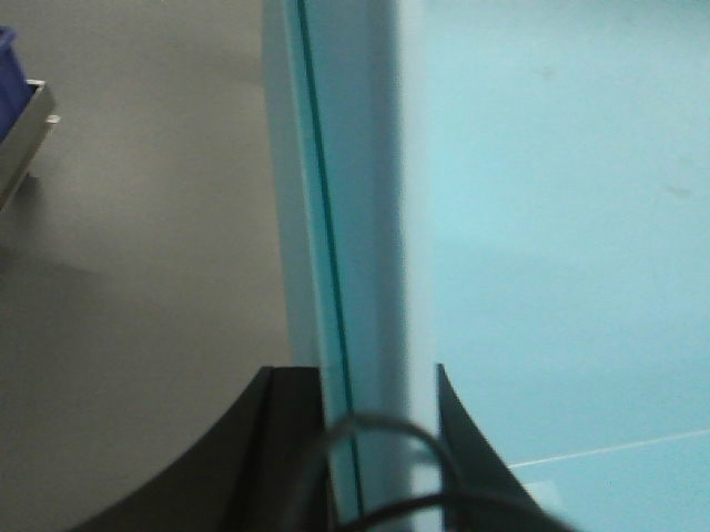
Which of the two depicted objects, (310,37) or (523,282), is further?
(523,282)

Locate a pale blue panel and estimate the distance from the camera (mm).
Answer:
(555, 222), 196 mm

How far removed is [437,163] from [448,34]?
40 mm

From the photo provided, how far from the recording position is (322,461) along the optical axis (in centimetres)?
8.3

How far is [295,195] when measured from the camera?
0.117m

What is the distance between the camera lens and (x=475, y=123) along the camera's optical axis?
0.179m

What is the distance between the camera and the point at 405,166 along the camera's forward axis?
0.227 feet

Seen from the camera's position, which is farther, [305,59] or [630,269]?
[630,269]

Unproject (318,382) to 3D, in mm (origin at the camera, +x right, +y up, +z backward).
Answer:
(-4, -25, -96)

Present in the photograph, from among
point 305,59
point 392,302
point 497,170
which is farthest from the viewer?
point 497,170

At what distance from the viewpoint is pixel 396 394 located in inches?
2.90

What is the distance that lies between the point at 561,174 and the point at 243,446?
0.155 metres

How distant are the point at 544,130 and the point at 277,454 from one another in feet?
0.485

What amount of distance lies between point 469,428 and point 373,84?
5.2 centimetres

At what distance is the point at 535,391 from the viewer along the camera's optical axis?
20.9cm

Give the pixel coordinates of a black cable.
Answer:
[383,426]

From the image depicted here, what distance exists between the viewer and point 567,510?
20.6cm

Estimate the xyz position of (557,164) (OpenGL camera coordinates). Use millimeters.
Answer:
(75, 27, -192)

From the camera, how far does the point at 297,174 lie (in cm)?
11.0
